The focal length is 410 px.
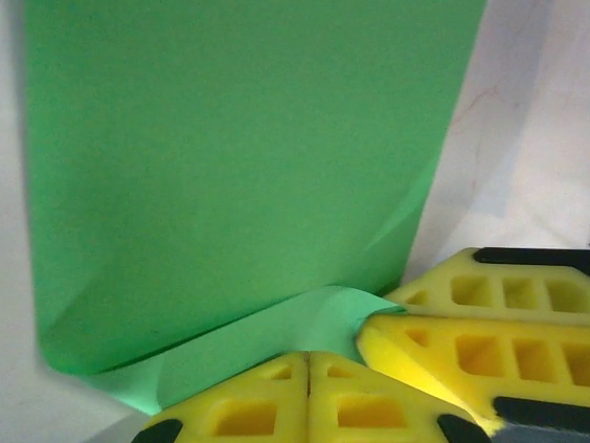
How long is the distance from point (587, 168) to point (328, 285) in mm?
371

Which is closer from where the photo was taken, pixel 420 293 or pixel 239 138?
pixel 239 138

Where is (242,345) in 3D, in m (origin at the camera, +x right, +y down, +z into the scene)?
(-0.011, 0.025, 0.083)

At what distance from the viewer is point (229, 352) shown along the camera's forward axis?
0.081 meters

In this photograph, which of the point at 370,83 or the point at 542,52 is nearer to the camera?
the point at 370,83

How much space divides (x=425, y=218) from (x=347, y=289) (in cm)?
4.4

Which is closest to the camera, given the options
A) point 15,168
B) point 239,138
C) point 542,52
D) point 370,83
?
point 15,168

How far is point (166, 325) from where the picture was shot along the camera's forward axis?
0.070 m

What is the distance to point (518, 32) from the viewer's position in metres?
0.152

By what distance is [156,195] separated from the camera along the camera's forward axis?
63mm

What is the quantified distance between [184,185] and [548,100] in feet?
0.700

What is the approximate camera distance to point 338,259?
0.337ft

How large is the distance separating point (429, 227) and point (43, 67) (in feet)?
0.390

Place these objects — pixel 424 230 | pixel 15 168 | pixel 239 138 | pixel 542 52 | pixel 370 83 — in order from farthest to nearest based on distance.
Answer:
pixel 542 52, pixel 424 230, pixel 370 83, pixel 239 138, pixel 15 168

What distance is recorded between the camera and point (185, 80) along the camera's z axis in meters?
0.061

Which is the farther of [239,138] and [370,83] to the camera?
[370,83]

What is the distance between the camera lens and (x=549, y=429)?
0.083 m

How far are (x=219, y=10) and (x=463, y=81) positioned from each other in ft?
0.303

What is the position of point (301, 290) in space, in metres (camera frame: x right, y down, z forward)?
(0.002, 0.016, 0.094)

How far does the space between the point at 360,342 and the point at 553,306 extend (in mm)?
55

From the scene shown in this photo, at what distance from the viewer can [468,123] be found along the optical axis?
5.47 inches

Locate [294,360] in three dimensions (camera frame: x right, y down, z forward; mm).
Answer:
(0, 28, 84)

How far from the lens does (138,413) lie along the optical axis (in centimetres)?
6.9
